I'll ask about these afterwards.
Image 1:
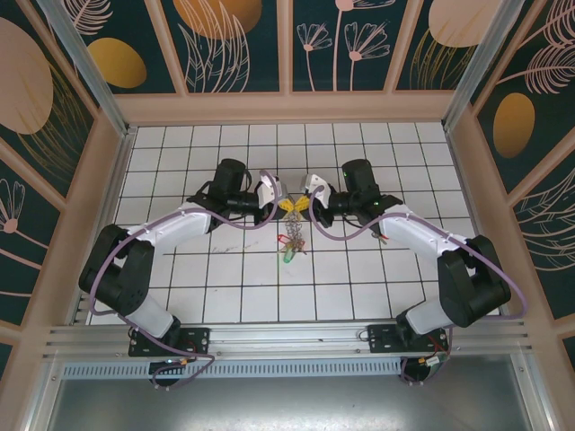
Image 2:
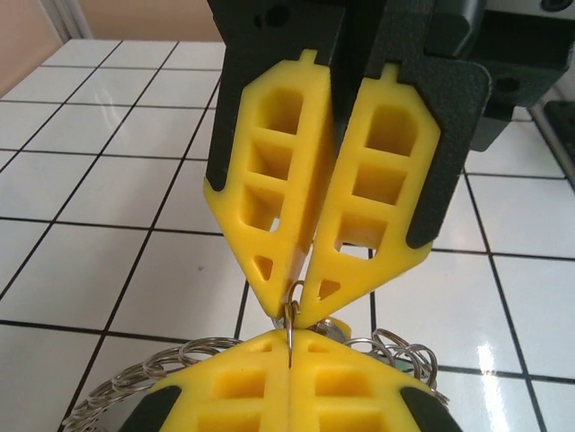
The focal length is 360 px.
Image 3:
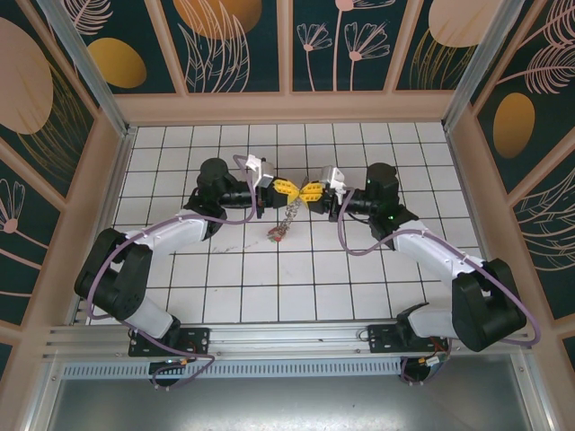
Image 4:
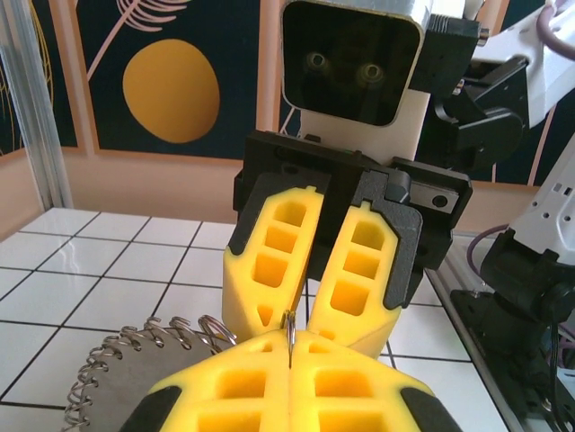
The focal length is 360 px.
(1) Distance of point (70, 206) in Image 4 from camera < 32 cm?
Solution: no
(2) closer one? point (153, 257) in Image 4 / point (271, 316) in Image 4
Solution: Of point (153, 257) in Image 4 and point (271, 316) in Image 4, the shallower in depth is point (271, 316) in Image 4.
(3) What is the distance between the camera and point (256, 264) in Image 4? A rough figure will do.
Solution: The range from the camera to point (256, 264) in Image 4 is 12 cm.
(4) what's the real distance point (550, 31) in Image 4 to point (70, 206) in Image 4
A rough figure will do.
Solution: Going straight from point (550, 31) in Image 4 to point (70, 206) in Image 4 covers 82 cm.
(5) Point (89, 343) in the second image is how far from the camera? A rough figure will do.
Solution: Relative to the camera, point (89, 343) in the second image sits at a depth of 26 cm.
